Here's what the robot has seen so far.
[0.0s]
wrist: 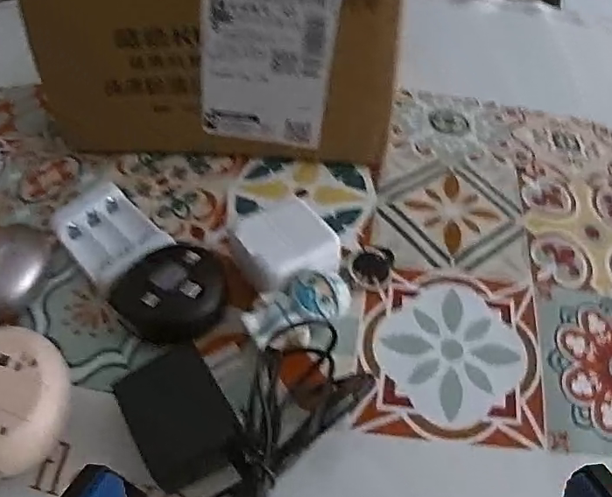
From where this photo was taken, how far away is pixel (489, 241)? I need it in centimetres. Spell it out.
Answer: Thirty centimetres
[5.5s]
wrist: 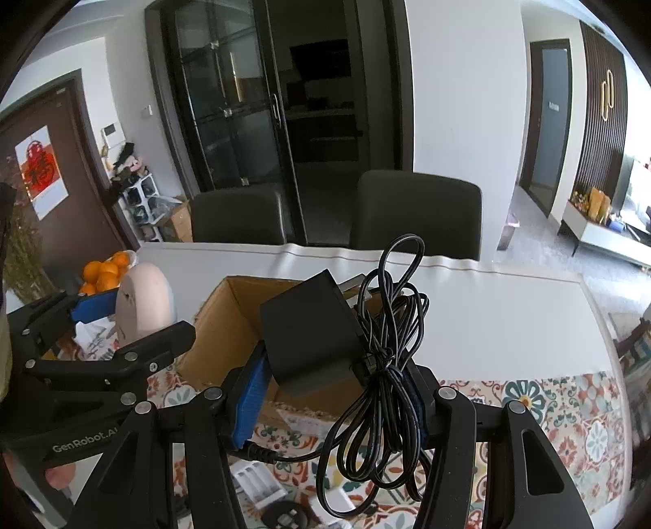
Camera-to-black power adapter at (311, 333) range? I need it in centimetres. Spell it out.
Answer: Eleven centimetres
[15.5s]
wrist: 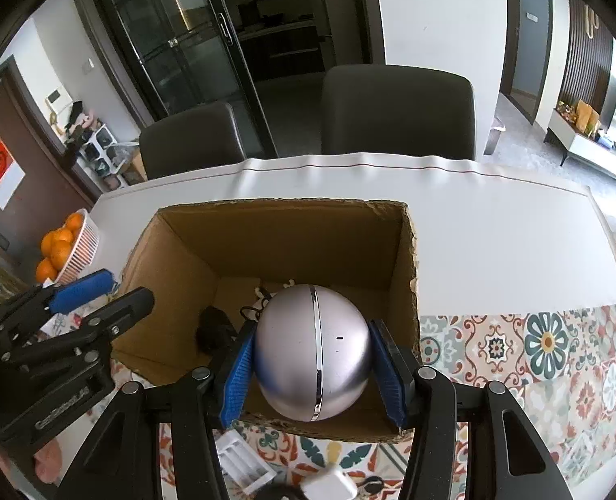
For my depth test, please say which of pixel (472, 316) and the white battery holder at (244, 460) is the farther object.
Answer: Pixel (472, 316)
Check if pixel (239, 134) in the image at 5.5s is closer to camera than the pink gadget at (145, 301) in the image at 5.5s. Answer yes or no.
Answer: No
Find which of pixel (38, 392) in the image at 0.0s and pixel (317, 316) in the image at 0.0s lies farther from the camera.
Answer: Pixel (317, 316) in the image at 0.0s
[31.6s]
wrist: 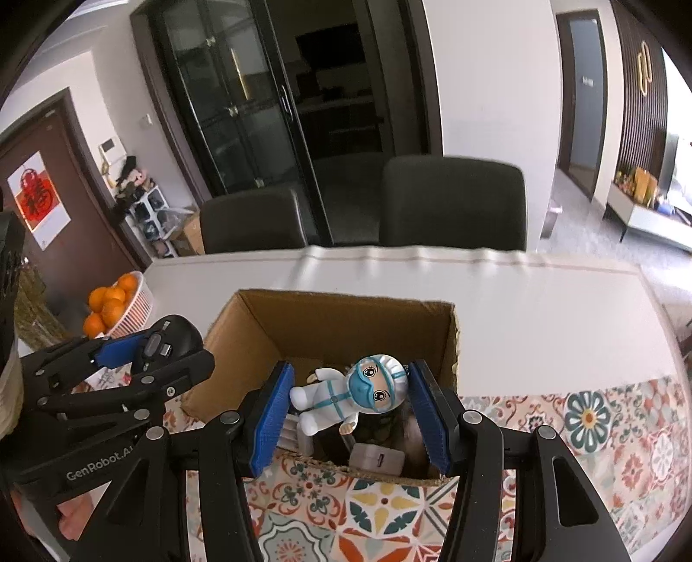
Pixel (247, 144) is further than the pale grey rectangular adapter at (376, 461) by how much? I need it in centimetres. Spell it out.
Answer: One hundred eleven centimetres
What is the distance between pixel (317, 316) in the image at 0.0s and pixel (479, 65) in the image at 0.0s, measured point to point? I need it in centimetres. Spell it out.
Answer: Thirty-three centimetres
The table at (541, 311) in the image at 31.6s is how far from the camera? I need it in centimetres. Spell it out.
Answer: Thirty-six centimetres
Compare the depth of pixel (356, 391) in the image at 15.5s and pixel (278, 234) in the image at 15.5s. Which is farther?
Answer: Pixel (278, 234) in the image at 15.5s
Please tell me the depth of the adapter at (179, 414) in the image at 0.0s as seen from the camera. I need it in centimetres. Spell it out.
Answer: Twenty centimetres
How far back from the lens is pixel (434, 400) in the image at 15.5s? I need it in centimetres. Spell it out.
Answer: Six centimetres
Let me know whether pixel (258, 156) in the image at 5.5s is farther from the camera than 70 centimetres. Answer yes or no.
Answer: Yes
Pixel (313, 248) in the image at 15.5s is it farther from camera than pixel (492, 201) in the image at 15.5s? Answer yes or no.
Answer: No
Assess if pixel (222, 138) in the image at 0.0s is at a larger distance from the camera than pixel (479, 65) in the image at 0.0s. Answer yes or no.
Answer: No
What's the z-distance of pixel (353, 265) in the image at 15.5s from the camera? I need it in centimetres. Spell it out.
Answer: Twenty-four centimetres
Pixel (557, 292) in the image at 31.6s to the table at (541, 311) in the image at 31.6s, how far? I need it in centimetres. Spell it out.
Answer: Six centimetres
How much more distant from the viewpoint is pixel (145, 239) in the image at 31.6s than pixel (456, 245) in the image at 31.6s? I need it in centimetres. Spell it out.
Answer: One hundred centimetres
